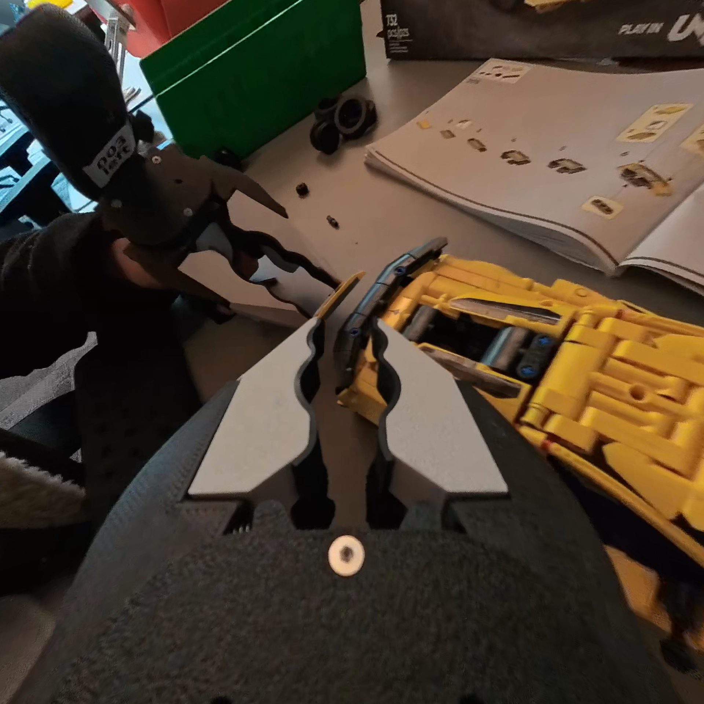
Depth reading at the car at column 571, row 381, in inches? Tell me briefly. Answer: Roughly 4.5 inches.
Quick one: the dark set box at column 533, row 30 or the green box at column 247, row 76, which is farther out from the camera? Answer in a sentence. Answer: The more distant is the green box.
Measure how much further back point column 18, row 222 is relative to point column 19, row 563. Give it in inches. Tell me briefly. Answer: 21.1 inches, approximately.
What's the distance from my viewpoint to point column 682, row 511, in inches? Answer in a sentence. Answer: It's roughly 3.5 inches from the lens.
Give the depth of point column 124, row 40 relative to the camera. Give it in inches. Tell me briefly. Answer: Approximately 25.6 inches.
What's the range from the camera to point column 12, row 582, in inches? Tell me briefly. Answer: Around 7.8 inches.
